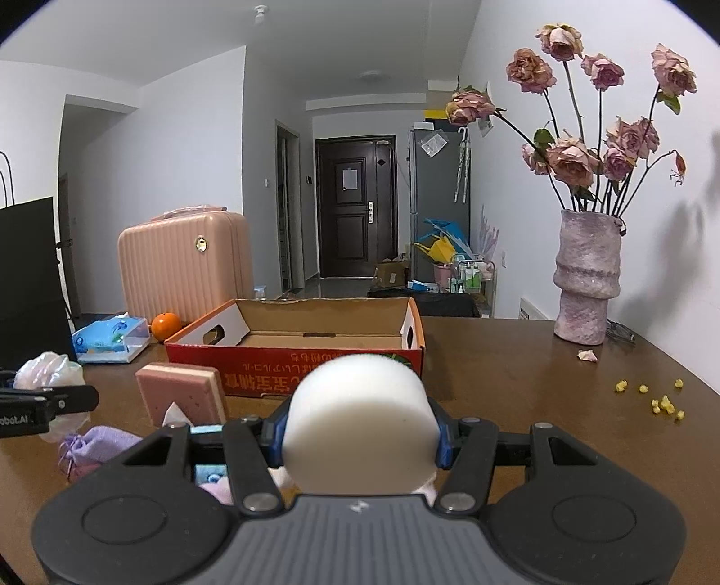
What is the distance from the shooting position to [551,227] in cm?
108.9

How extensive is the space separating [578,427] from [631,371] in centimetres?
21.9

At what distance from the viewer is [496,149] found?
5.769 feet

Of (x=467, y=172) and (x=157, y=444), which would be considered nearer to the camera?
(x=157, y=444)

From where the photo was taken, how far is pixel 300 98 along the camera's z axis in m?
3.655

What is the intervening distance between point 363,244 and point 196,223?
4.354 meters

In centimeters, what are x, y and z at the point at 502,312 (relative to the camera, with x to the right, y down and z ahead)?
(81.4, -7.0, 180.6)

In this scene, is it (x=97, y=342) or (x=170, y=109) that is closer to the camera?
(x=97, y=342)

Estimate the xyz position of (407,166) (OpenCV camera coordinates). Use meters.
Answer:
(0.656, -2.235, 4.317)

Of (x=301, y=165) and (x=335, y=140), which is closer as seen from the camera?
(x=301, y=165)

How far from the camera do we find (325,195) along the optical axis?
4624 millimetres

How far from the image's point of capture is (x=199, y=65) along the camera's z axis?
2.199m

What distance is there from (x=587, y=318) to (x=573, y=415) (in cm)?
26.0

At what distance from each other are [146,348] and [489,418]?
1.927 ft

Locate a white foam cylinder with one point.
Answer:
[360, 423]

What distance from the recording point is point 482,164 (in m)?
2.191

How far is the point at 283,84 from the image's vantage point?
10.038 ft

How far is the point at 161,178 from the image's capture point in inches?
102.86
